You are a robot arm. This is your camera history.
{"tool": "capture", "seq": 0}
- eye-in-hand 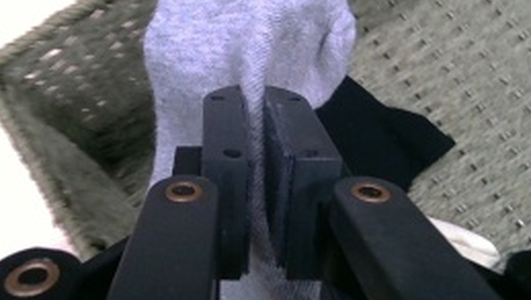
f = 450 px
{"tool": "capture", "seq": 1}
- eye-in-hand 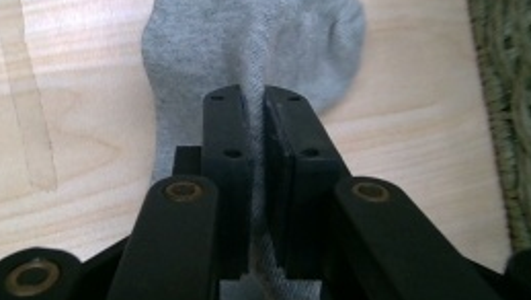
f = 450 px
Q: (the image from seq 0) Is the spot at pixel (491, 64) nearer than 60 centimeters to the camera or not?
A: Yep
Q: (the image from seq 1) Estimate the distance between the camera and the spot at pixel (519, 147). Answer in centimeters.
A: Somewhere near 15.3 centimeters.
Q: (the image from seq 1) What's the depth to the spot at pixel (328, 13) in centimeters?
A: 14.4 centimeters.
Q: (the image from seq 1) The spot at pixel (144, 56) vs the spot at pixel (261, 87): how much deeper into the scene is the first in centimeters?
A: 2.3 centimeters.
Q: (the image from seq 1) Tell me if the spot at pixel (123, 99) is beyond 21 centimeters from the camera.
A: Nope
